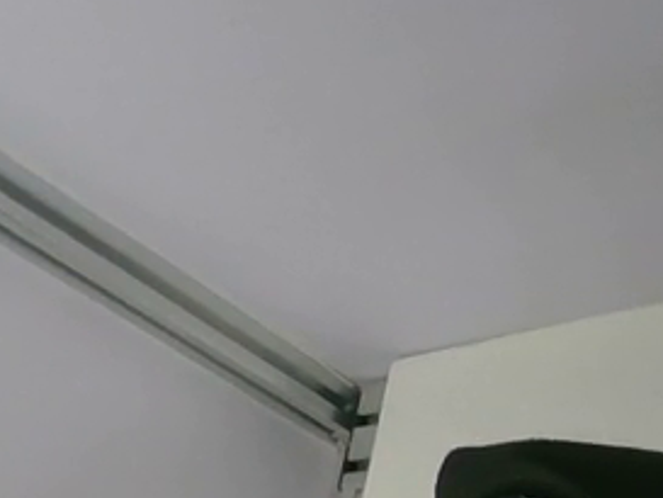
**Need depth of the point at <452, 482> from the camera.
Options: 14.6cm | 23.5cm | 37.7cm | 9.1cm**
14.6cm

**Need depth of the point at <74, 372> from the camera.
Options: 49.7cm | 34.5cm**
49.7cm

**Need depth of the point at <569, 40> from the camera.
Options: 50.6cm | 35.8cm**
35.8cm

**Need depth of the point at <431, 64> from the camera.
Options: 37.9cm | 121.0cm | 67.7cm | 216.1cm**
37.9cm

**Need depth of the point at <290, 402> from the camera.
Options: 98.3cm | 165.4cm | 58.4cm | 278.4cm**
58.4cm

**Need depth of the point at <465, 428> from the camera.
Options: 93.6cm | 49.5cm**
49.5cm

